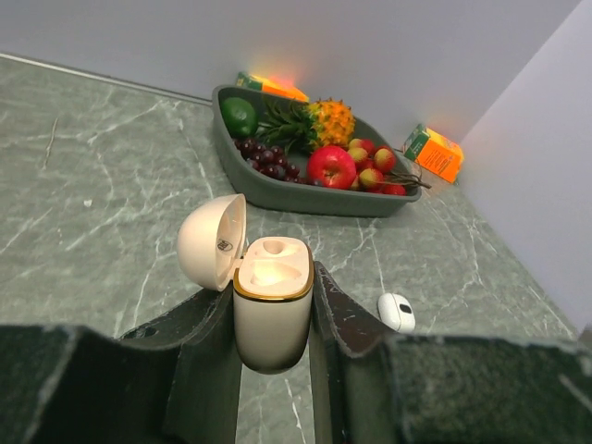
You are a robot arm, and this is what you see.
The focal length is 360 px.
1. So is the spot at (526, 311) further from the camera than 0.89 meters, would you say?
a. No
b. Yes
a
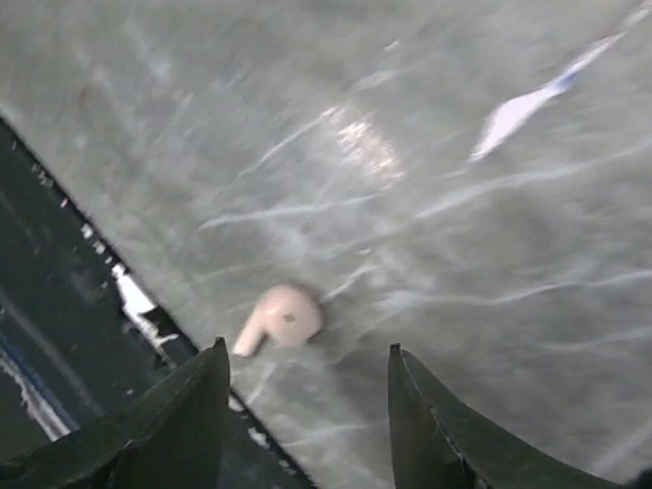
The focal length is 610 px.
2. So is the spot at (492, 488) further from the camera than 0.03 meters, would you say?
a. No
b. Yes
b
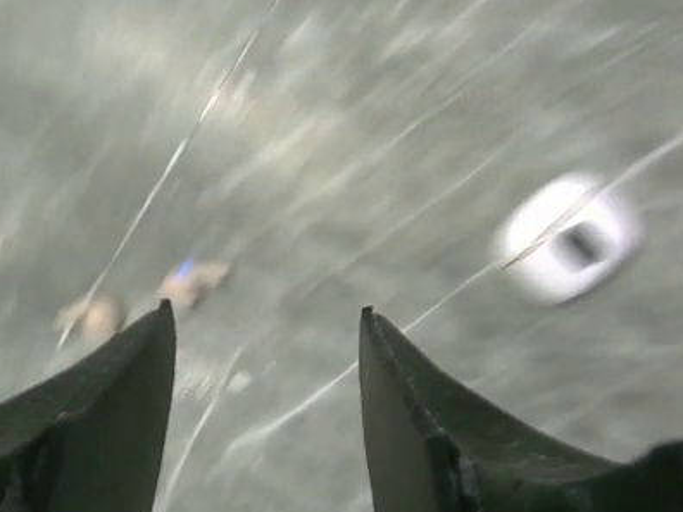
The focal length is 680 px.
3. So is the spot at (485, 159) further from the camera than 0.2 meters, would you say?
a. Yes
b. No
a
